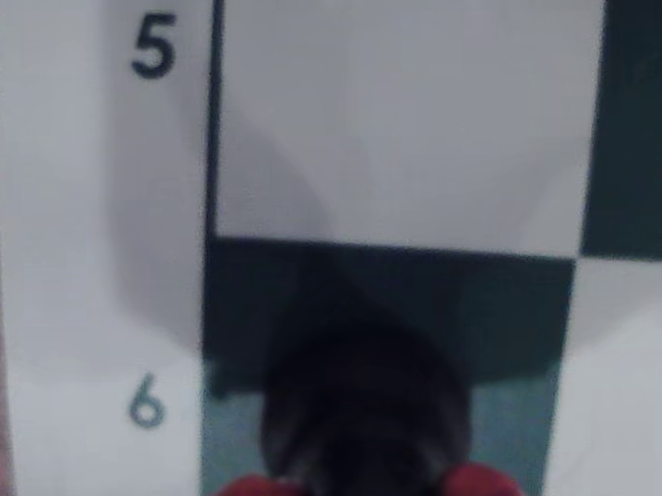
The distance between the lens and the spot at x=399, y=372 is 0.115 metres.
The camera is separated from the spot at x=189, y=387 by 0.124 metres.
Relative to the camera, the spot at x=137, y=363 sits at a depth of 0.123 metres.
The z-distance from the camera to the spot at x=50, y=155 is 0.117 metres.
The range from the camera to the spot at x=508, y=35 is 0.112 metres.
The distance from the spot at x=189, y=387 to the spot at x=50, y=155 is 0.028 metres.
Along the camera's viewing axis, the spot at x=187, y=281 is 0.121 metres out.
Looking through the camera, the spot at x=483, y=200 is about 0.117 metres away.
